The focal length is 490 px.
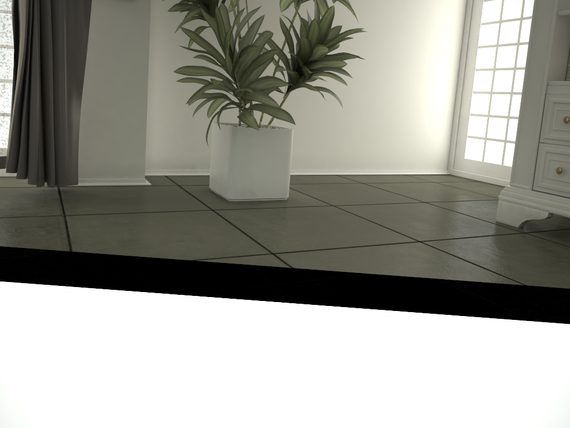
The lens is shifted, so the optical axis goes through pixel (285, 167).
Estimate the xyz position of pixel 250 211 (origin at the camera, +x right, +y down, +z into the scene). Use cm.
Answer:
(-15, 19, 215)

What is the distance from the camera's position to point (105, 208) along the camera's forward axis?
2.01m

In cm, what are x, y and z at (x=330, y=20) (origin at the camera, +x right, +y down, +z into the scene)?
(21, -68, 229)

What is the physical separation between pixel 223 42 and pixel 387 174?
76.5 inches

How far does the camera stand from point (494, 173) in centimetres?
358

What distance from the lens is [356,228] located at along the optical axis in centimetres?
198

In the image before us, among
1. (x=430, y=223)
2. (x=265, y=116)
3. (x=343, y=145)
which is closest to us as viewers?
(x=430, y=223)

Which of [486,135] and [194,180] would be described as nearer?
[194,180]

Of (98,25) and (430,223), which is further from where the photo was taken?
(98,25)

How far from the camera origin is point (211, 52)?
217cm

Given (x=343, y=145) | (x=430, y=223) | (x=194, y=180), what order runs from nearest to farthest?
(x=430, y=223), (x=194, y=180), (x=343, y=145)

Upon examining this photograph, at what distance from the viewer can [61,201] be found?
82.1 inches

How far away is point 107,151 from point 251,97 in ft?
2.80

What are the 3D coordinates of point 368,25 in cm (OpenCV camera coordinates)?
(59, -99, 343)

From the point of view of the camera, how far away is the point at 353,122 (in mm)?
3497

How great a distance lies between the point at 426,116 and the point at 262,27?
1.50m

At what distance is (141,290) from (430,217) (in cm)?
139

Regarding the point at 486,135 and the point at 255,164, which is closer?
the point at 255,164

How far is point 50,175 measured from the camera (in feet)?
7.03

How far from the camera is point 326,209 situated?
7.58 feet

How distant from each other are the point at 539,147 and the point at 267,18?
1761mm

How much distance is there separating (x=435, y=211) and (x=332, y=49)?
0.96 metres

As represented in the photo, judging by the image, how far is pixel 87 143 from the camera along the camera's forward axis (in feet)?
8.04
